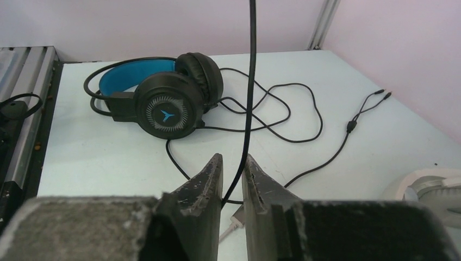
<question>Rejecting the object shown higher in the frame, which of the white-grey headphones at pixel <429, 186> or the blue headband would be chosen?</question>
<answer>the white-grey headphones</answer>
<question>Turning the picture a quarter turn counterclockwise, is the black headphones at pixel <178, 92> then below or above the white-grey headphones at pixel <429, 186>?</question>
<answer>below</answer>
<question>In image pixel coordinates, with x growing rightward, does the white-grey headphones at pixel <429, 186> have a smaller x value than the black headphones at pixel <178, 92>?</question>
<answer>no</answer>
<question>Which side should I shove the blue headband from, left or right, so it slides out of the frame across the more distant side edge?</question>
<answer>left</answer>
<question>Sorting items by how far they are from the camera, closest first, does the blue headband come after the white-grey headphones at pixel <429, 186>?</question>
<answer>yes</answer>
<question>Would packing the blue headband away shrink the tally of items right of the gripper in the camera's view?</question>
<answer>no</answer>
